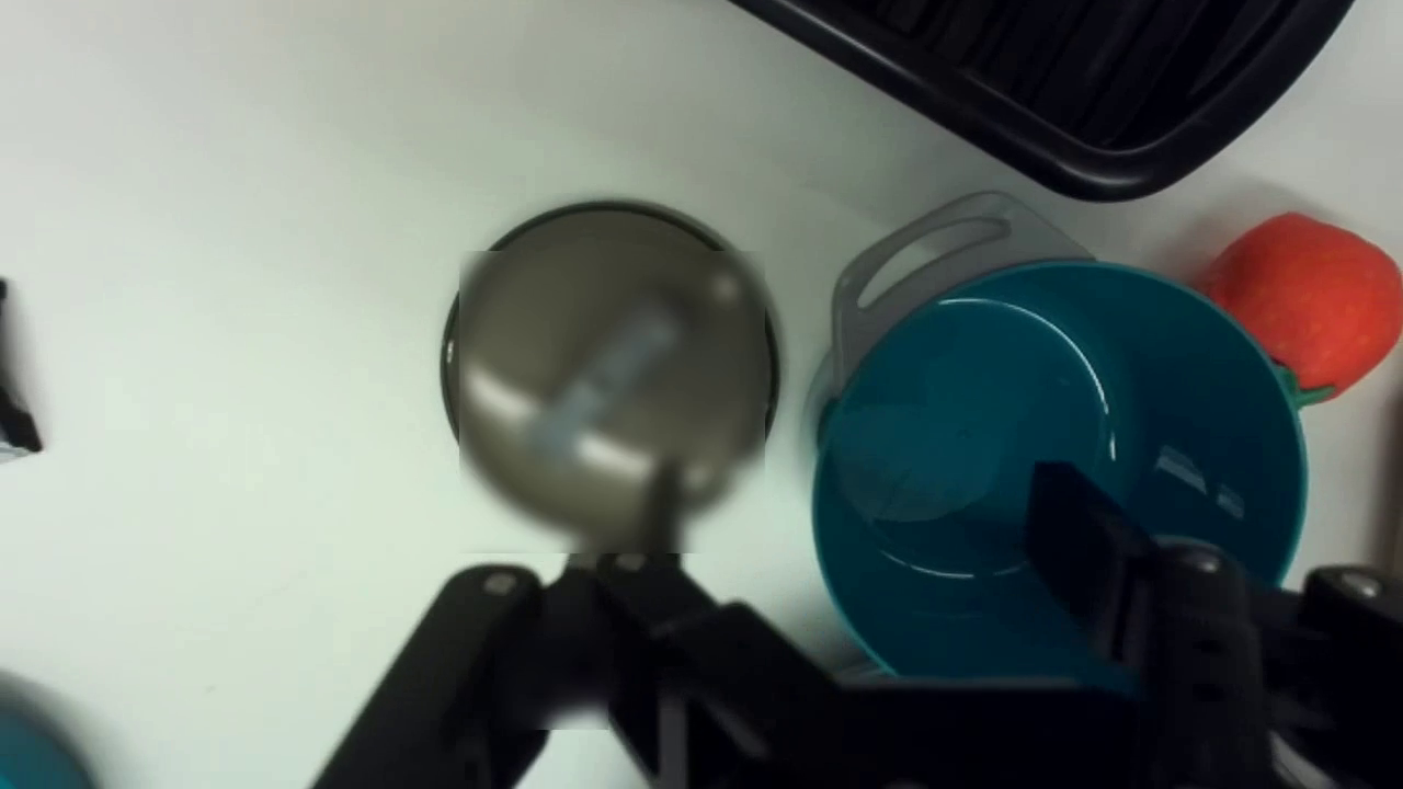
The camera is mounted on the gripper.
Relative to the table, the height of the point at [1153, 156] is 0.029 m.
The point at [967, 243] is 0.078 m above the table.
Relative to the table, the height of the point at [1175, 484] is 0.043 m.
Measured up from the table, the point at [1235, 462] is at 0.064 m.
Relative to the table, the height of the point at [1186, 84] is 0.015 m.
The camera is 0.267 m above the table.
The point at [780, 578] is 0.000 m above the table.
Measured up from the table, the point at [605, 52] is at 0.000 m.
